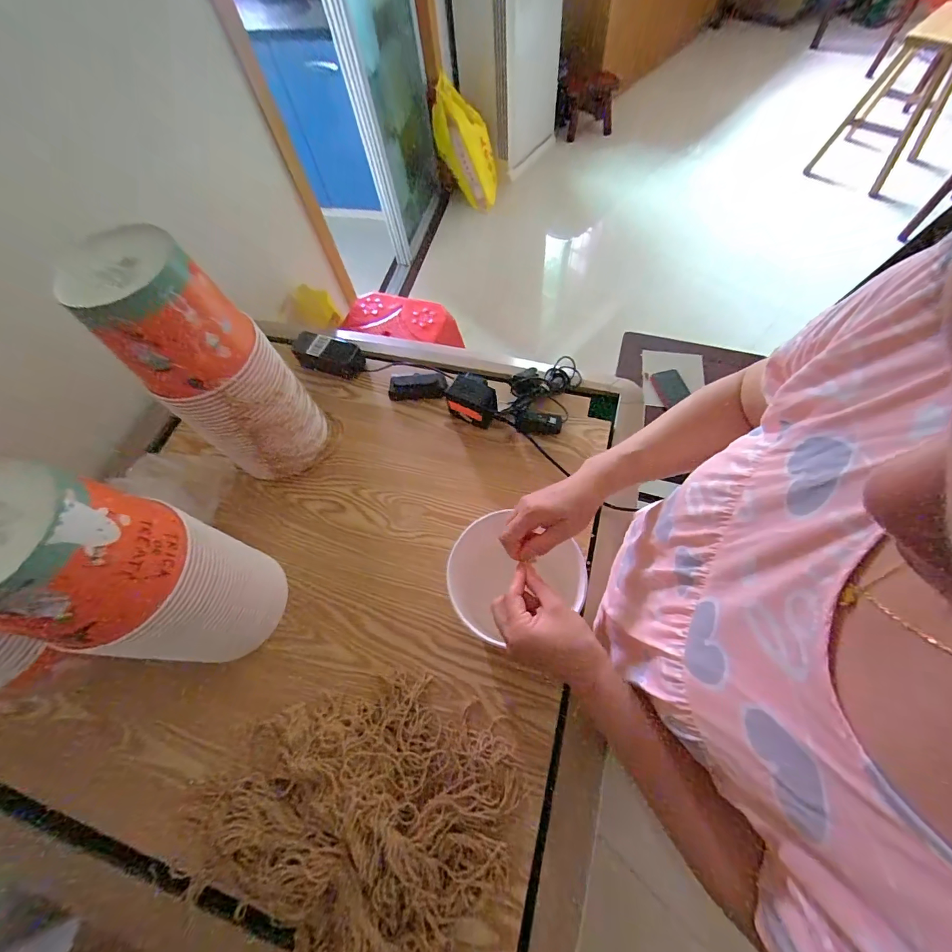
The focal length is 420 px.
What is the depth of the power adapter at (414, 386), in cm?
77.5
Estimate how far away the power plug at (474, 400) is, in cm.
71.7
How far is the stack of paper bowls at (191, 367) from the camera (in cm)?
59.2
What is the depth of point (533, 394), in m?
0.722
